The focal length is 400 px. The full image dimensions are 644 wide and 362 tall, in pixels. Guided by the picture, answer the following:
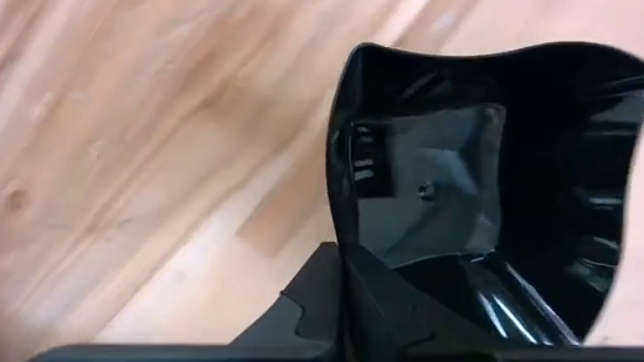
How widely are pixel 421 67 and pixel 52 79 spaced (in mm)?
103

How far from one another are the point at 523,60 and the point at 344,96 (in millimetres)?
55

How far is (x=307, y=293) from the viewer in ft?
0.241

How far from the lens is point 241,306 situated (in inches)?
5.32

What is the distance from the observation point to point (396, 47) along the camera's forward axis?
4.82 inches

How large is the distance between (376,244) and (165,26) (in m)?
0.089

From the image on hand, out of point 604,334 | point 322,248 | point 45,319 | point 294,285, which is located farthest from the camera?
point 604,334

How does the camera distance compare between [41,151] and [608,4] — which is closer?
[41,151]

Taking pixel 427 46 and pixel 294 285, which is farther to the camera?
pixel 427 46

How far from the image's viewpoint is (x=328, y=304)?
0.228 ft

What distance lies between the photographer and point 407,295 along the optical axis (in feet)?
0.245

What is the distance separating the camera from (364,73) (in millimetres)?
119

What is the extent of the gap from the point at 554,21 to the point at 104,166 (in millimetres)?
146

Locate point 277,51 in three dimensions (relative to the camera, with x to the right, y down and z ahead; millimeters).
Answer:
(-13, -37, 116)

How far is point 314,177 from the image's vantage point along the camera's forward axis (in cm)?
12.8

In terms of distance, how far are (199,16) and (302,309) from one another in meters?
0.085

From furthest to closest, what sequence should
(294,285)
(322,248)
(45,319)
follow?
(45,319) > (322,248) > (294,285)

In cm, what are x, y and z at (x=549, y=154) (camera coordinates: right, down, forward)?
(7.5, -0.9, 13.5)

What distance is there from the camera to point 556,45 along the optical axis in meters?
0.123

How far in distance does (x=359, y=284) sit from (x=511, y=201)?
0.268ft

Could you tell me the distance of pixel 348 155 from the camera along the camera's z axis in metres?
0.123

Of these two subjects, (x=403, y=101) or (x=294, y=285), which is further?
(x=403, y=101)

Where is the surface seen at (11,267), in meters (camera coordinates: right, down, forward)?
(-0.094, 0.026, 0.116)
